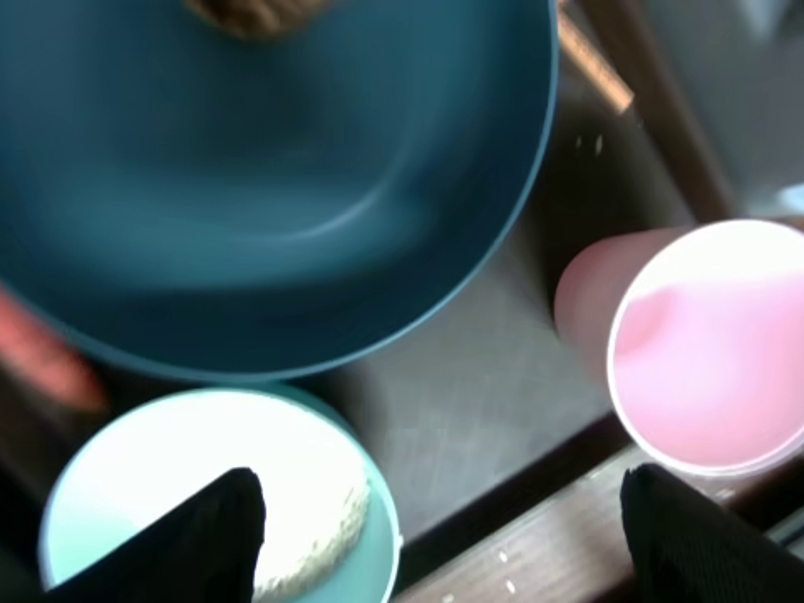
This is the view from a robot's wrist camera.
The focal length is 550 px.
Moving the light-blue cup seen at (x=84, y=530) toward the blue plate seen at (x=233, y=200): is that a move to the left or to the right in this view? right
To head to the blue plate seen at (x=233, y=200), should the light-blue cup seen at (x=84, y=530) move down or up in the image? up
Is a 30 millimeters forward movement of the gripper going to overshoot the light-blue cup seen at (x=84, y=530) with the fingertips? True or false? false
